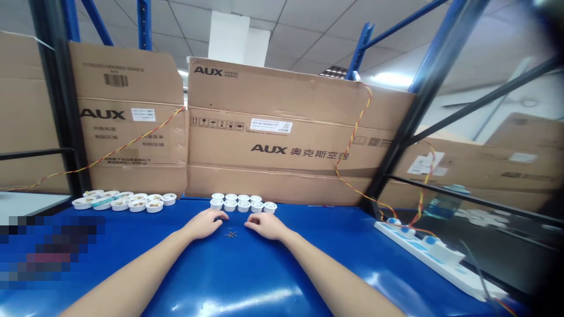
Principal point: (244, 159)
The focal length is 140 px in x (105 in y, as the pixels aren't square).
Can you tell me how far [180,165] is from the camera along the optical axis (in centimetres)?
51.3

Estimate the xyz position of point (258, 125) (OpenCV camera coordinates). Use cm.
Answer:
(5.0, -15.4, 48.2)

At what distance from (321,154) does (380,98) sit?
1.034 ft

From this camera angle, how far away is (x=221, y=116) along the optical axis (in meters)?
0.472

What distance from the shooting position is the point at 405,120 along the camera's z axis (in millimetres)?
521

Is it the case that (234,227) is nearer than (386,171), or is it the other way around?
(234,227)

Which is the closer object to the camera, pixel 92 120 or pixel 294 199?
pixel 92 120

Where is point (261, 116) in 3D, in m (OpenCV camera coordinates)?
(0.062, -0.191, 0.473)

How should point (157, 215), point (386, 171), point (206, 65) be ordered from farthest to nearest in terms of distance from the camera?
point (386, 171) → point (157, 215) → point (206, 65)

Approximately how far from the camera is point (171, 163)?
0.506m

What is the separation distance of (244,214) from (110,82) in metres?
0.682

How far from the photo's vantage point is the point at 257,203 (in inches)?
20.63

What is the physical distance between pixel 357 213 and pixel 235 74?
0.843m

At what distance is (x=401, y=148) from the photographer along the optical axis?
1.794ft

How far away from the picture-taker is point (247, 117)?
1.554 ft

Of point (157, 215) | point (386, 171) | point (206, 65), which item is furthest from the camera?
point (386, 171)

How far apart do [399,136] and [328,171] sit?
31.5cm

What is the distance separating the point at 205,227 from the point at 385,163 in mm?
748

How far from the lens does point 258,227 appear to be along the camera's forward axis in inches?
15.26

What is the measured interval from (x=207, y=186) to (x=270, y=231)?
0.315 metres

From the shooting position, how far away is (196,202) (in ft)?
1.839

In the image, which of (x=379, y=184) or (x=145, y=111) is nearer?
(x=145, y=111)

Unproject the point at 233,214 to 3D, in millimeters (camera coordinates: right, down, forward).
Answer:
(-33, 258, 489)
